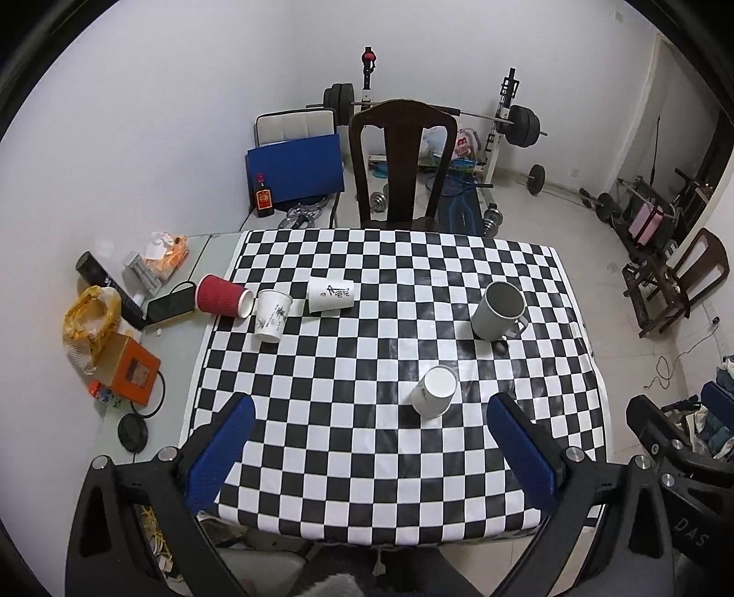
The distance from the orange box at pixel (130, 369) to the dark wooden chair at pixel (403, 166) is 108.0 centimetres.
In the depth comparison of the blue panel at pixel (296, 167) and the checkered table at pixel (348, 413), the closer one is the checkered table.
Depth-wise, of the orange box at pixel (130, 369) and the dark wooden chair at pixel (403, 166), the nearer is the orange box.
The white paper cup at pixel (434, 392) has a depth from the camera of 38.8 centimetres.
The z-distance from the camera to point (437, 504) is 36.4 centimetres.
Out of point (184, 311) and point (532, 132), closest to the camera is point (184, 311).
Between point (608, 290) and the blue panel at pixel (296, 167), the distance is 216.9 centimetres.
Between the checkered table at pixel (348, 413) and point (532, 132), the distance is 199.4 centimetres.
